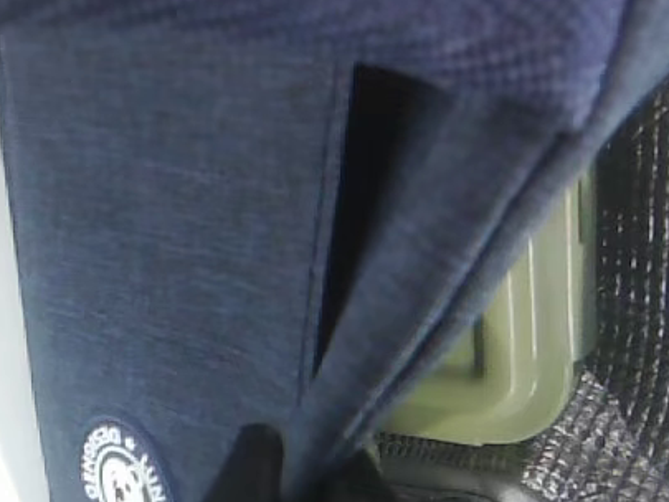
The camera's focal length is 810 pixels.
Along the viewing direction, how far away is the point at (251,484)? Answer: Approx. 9.6 centimetres.
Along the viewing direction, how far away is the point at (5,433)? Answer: Approx. 22.1 centimetres.
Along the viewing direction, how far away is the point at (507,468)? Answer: Approx. 27.0 centimetres.
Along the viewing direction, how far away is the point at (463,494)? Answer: Approx. 27.4 centimetres.
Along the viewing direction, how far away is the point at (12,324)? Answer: Approx. 21.7 centimetres.
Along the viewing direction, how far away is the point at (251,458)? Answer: Approx. 10.3 centimetres.
